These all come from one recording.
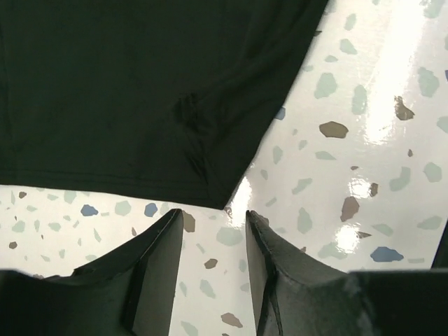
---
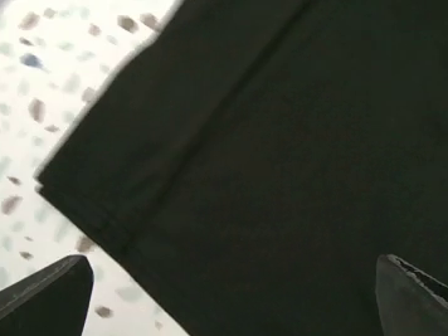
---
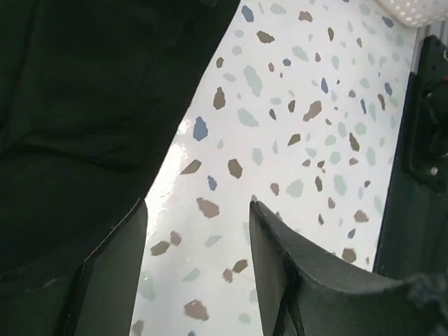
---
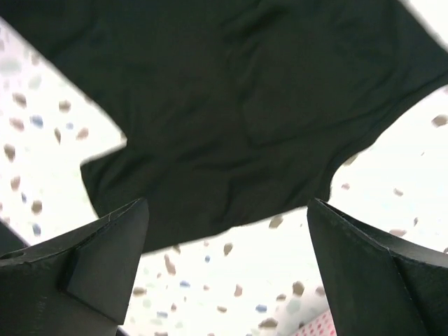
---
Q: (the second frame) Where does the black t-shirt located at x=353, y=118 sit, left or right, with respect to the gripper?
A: Right.
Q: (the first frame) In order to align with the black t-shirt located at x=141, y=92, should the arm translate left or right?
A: Left.
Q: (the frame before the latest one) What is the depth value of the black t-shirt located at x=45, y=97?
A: ~0.207 metres.
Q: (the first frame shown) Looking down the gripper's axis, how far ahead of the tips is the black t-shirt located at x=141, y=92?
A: ~0.138 metres.
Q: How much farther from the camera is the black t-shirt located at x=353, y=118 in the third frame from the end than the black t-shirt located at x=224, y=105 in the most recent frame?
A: 0.052 metres.
